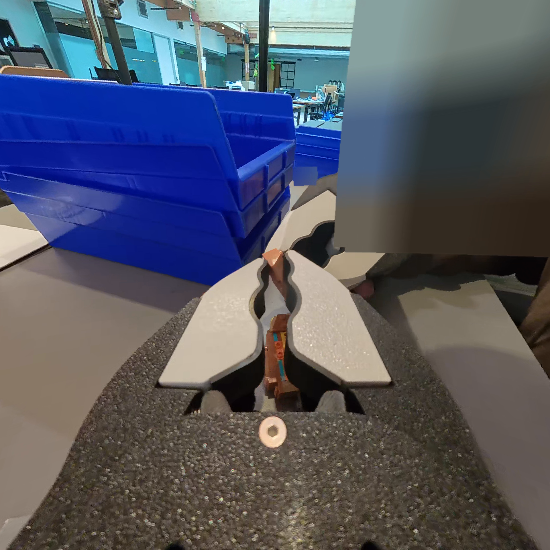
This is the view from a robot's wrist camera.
What's the distance to the brown brick assembly near 276,357 from the camera position? Answer in a sentence.
Relative to the camera, the brown brick assembly near 276,357 sits at a depth of 0.182 meters.
In the actual world, the thin brown studded plate near 273,259 is how far from the brown brick assembly near 276,357? Answer in a sentence.
Taking depth into account, the thin brown studded plate near 273,259 and the brown brick assembly near 276,357 are 0.089 meters apart.
Tell me the distance between the camera and the thin brown studded plate near 273,259. Answer in a sentence.
The distance between the lens and the thin brown studded plate near 273,259 is 0.133 meters.
